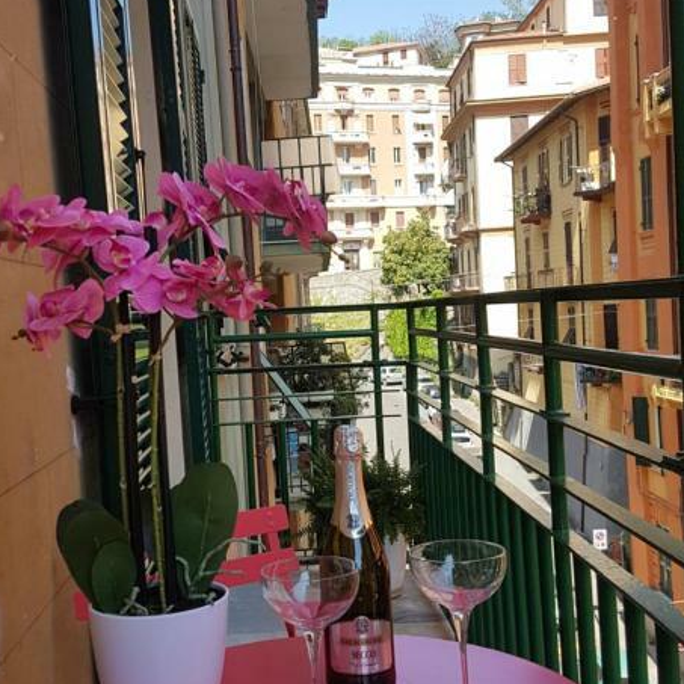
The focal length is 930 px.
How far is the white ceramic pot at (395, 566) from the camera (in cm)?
343.8
